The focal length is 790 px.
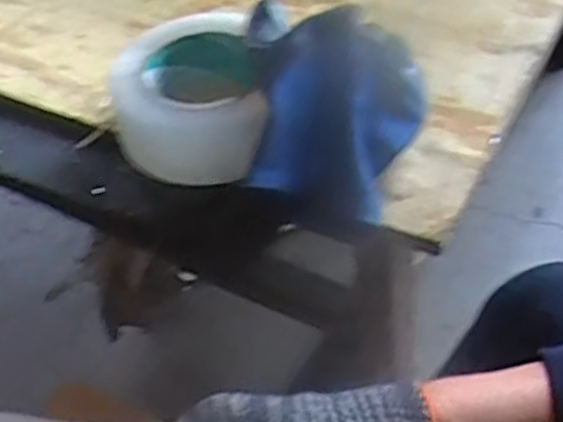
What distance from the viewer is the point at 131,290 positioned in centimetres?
90.6

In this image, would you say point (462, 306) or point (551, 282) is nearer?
point (551, 282)

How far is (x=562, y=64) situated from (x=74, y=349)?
97.6cm

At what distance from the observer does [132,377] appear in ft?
3.314

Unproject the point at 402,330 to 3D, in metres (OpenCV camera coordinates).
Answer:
(0.134, 0.133, 0.876)

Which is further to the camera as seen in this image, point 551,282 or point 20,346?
point 20,346

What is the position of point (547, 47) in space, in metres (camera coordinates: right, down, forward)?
(0.192, -0.118, 0.570)

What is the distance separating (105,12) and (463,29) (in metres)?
0.282

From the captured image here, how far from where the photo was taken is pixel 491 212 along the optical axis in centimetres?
110.8

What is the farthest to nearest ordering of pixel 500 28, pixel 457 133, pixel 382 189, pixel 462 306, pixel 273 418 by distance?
pixel 462 306 > pixel 500 28 > pixel 457 133 > pixel 382 189 > pixel 273 418

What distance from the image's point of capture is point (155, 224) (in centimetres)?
50.0

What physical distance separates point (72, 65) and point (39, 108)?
49 mm

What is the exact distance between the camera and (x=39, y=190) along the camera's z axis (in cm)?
52.7

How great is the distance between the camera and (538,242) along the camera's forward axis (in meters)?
1.094

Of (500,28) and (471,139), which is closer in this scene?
(471,139)

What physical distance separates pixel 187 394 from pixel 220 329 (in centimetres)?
10.7

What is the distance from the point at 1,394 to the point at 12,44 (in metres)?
0.546

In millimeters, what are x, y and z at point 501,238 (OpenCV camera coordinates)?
(299, 37, 1076)

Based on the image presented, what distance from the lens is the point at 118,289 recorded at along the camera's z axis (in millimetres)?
904

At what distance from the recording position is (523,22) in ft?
1.968

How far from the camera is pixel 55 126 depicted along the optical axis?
55.4 cm

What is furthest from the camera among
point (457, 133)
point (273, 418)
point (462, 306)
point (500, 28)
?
point (462, 306)

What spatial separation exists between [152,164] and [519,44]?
28.5 cm
